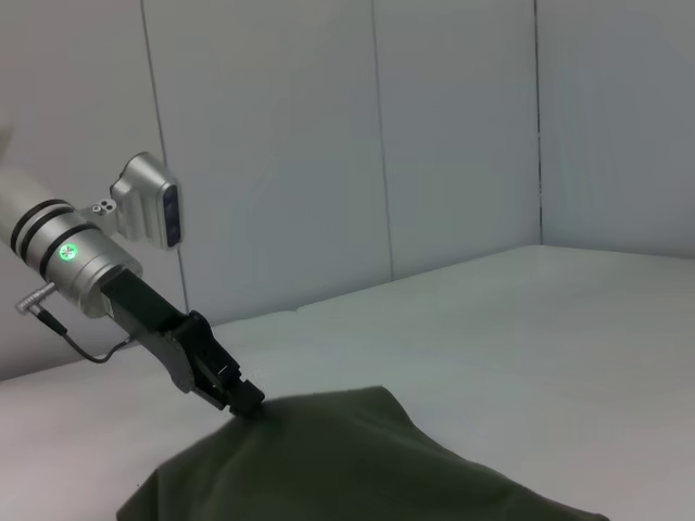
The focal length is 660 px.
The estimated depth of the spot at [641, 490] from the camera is 0.46 m.
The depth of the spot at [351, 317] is 0.96 m.
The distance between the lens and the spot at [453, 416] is 0.60 m.
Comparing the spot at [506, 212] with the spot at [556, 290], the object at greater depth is the spot at [506, 212].
